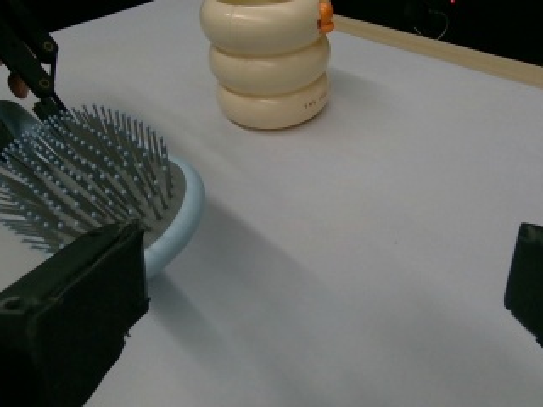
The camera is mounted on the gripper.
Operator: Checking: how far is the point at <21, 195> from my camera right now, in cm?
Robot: roughly 17.2 cm
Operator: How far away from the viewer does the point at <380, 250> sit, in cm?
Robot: roughly 21.9 cm
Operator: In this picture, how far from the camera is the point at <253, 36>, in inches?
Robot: roughly 10.2 in
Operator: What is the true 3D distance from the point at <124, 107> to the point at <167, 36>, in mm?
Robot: roughly 185 mm
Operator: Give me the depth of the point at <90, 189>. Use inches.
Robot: roughly 6.5 in
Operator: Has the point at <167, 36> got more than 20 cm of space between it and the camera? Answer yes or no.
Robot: yes
